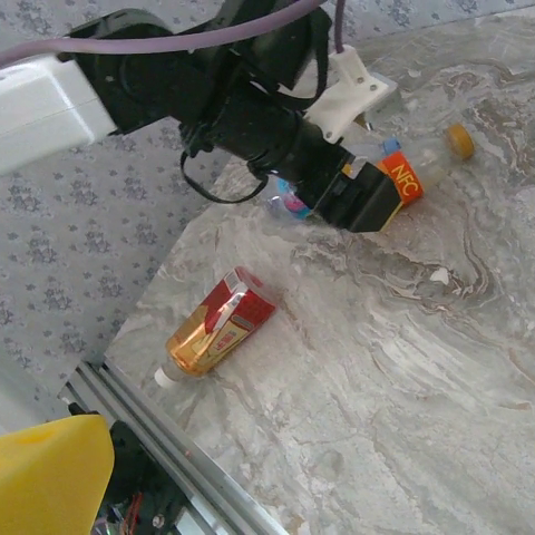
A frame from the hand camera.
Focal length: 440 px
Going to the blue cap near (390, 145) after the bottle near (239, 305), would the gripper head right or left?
Right
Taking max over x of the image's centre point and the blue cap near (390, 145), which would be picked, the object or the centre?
The object
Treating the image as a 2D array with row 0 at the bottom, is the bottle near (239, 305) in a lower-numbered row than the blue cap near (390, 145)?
Yes
